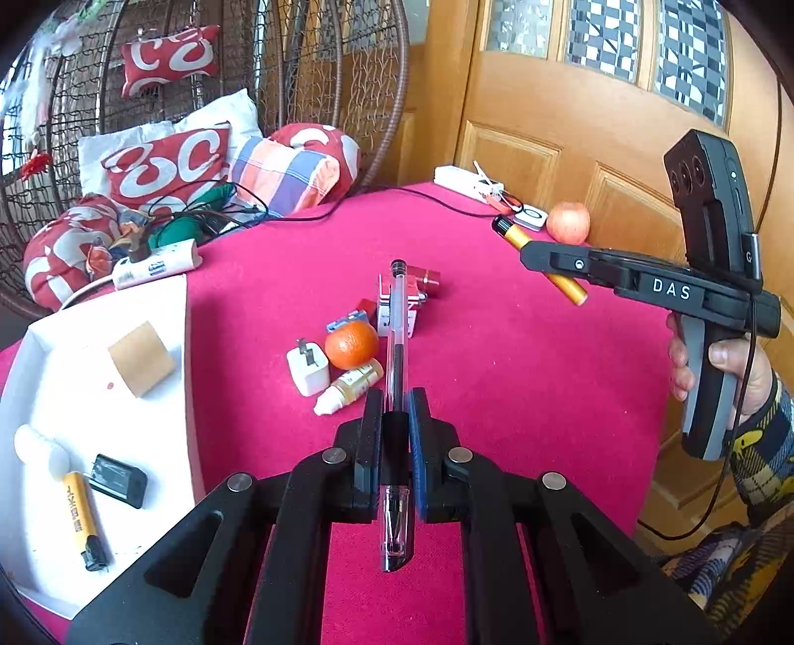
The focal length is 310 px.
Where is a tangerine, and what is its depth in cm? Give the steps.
Pixel: (352, 345)
Edge pixels: (328, 358), (376, 332)
Span in pixels = √((376 - 328)² + (358 - 332)²) = 55 px
Real span ≈ 4.0 cm
Depth = focal length · real span / span in pixels = 310 · 4.0 / 55 = 22.5 cm
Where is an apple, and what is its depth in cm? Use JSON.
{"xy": [568, 223], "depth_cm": 45.0}
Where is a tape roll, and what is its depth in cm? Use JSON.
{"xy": [141, 359], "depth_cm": 17.7}
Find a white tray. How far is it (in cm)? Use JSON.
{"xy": [186, 357], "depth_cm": 19.9}
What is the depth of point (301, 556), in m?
0.045
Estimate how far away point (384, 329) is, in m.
0.269
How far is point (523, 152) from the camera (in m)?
0.539
